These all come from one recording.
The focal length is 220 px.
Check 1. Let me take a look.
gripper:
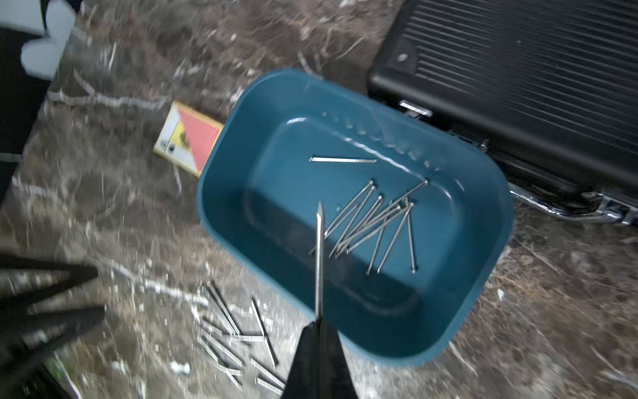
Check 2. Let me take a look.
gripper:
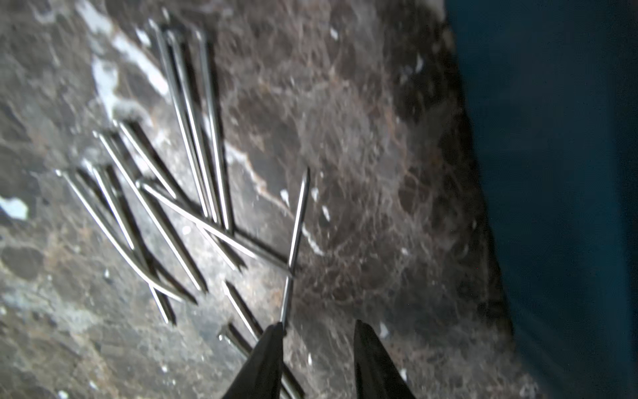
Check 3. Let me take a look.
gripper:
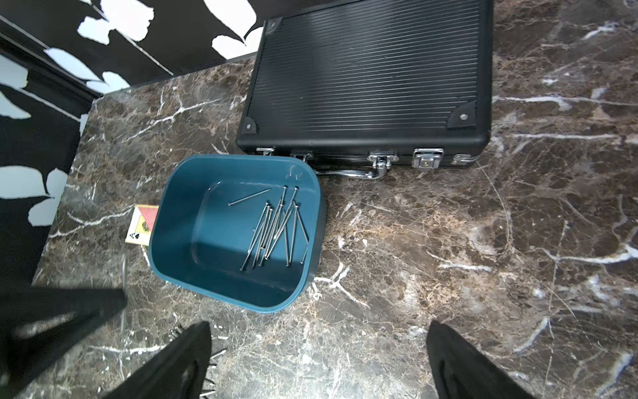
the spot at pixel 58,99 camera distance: 565 millimeters
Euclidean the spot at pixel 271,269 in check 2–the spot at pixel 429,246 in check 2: 75 millimeters
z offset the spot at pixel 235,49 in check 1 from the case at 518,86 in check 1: 145 millimeters
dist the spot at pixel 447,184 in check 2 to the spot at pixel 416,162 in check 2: 18 millimeters
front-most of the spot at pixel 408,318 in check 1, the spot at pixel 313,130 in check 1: The spot at pixel 408,318 in check 1
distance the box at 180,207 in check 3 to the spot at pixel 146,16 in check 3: 353 millimeters
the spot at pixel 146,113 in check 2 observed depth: 88 millimeters
